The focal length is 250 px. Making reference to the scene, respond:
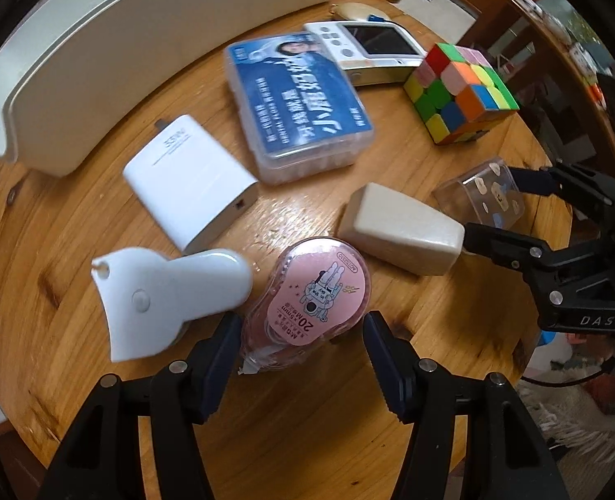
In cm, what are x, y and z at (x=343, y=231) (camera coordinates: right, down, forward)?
(1.6, -0.8, 11.2)

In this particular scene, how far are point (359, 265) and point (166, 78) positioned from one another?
0.544ft

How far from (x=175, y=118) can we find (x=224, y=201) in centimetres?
7.9

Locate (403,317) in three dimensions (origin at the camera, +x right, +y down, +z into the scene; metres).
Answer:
(0.054, 0.038, 0.132)

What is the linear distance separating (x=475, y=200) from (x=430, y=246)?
0.056 meters

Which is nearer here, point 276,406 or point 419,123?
point 276,406

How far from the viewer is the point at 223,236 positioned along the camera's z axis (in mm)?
121

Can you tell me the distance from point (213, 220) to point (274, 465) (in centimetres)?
14.5

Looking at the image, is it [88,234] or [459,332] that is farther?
[459,332]

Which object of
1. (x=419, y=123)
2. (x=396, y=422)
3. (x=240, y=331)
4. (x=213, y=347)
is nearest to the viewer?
(x=213, y=347)

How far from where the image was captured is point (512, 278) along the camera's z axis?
0.149 metres

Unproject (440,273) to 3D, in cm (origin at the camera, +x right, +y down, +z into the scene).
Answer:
(6.9, 1.2, 11.7)

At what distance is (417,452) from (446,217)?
0.289ft

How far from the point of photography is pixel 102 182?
11.2 cm

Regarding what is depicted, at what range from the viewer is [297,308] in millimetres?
101

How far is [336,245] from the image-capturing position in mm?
109

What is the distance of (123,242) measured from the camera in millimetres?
112

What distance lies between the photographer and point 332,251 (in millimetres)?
108

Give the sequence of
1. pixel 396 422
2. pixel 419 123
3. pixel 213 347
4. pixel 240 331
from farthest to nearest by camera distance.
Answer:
pixel 419 123
pixel 396 422
pixel 240 331
pixel 213 347

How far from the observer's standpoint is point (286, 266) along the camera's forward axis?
10.6cm

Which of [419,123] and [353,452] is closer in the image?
[353,452]

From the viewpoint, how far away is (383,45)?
0.408 ft

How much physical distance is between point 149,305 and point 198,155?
2.76 inches
